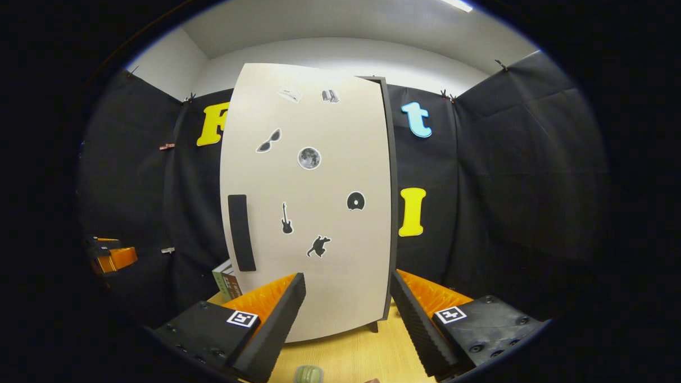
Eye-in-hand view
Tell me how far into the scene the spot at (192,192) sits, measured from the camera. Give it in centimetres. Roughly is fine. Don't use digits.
sixty-one centimetres
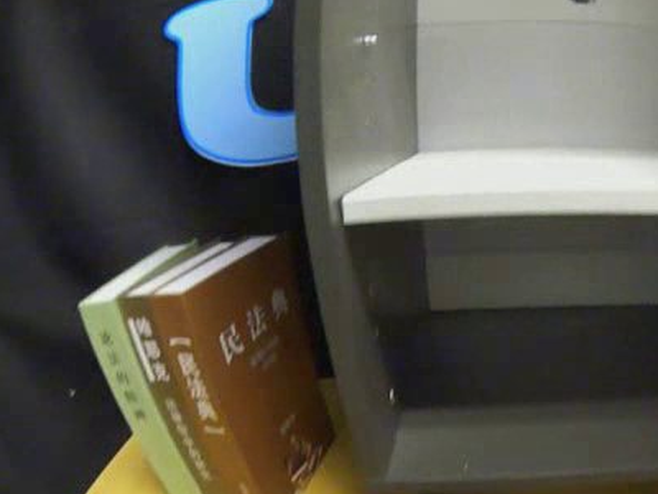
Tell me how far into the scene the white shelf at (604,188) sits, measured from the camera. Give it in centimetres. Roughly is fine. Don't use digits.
twenty-five centimetres
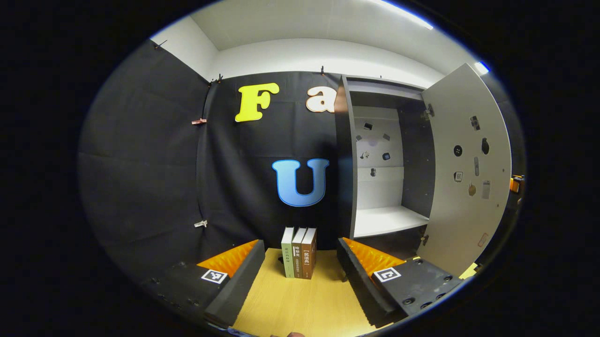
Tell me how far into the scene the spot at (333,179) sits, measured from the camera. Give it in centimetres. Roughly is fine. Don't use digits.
eighty-eight centimetres
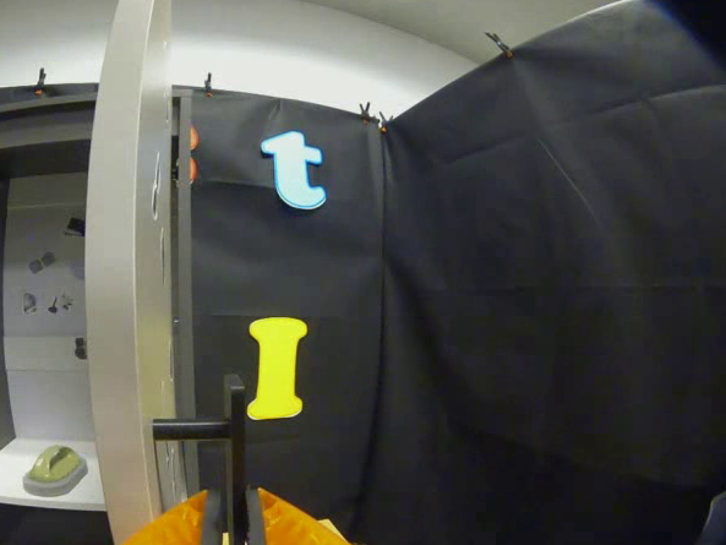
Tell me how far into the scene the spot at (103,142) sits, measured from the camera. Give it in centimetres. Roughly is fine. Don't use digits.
ten centimetres
